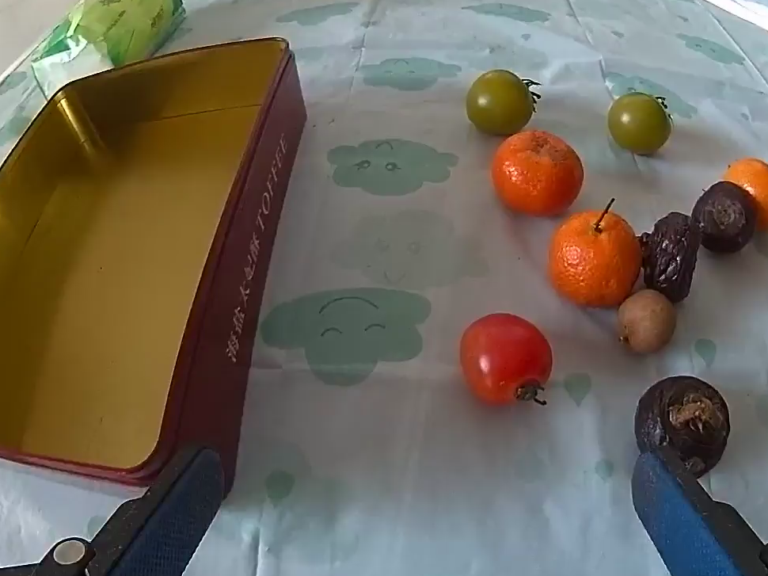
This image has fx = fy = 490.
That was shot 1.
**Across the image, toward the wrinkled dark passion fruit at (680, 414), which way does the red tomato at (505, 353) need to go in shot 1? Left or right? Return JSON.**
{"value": "right"}

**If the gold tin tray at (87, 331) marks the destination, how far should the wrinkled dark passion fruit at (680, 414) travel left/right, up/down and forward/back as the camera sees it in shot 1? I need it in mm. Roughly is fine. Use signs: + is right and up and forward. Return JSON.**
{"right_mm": -256, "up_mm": 23, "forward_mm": 58}

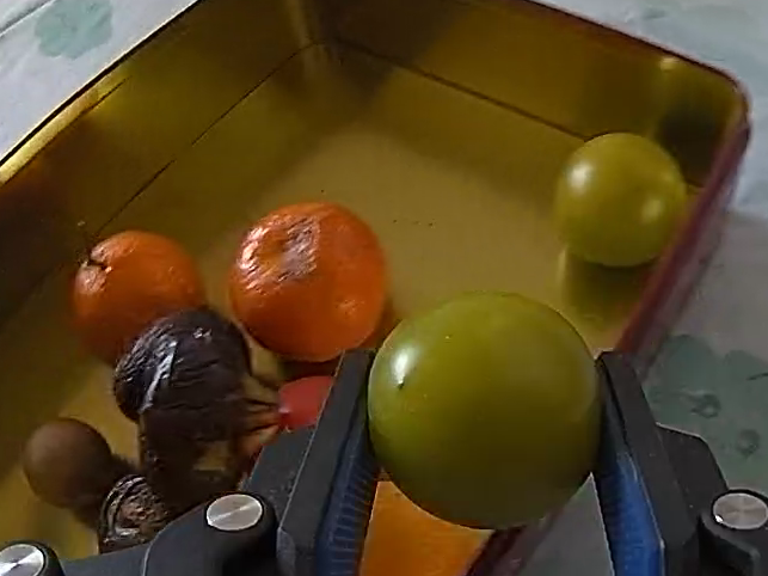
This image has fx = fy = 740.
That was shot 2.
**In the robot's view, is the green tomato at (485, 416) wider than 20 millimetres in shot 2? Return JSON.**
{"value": true}

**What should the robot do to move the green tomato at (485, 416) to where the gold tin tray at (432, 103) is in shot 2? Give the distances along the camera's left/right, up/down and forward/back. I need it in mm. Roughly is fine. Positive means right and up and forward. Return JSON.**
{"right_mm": -18, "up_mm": 60, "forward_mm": 159}

